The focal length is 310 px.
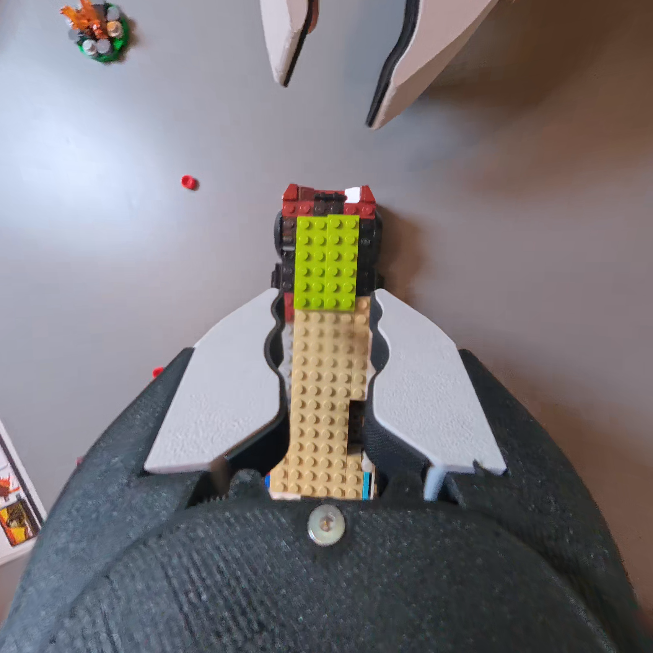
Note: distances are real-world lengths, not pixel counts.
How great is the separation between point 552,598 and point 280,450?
5.5 centimetres

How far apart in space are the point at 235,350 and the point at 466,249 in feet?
0.48

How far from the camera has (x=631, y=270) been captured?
0.17m

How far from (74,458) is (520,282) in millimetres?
298

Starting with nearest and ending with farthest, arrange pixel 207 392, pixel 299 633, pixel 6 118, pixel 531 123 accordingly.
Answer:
pixel 299 633 < pixel 207 392 < pixel 531 123 < pixel 6 118

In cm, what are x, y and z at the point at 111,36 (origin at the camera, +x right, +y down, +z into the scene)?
(-12.4, -16.8, 17.3)

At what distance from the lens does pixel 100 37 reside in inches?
6.73

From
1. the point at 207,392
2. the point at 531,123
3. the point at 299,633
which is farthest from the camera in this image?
the point at 531,123

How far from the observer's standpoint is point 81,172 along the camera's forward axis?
186mm

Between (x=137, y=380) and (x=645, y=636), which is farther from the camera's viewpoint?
(x=137, y=380)

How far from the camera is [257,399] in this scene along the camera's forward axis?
7.7cm

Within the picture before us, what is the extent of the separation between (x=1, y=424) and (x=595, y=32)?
0.42 metres

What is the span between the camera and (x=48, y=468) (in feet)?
0.68

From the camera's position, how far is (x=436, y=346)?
0.10 meters

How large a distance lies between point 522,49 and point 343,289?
0.17m

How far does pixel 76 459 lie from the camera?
20.5 cm

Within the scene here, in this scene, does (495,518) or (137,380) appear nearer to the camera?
(495,518)

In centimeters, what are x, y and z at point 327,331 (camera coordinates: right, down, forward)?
(0.1, 0.2, 16.5)

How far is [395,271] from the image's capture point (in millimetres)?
180

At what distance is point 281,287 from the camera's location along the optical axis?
0.543 feet

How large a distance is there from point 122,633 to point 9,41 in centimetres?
30.2

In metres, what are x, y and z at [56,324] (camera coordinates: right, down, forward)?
(-0.170, -0.002, 0.197)

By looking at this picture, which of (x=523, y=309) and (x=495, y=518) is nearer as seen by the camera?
(x=495, y=518)
